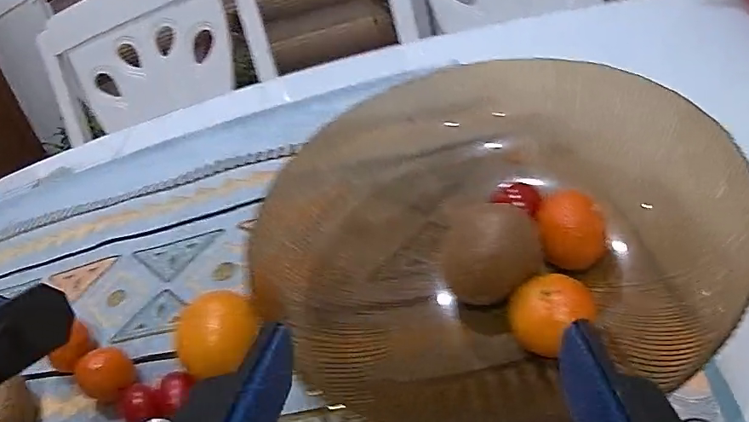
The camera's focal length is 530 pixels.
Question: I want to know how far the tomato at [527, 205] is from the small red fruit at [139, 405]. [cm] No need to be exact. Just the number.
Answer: 26

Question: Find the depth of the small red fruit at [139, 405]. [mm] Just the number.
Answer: 259

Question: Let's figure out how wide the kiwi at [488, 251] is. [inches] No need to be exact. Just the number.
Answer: 2

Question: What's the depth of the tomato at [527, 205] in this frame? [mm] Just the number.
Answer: 303

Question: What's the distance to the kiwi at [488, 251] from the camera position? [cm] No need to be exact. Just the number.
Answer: 27

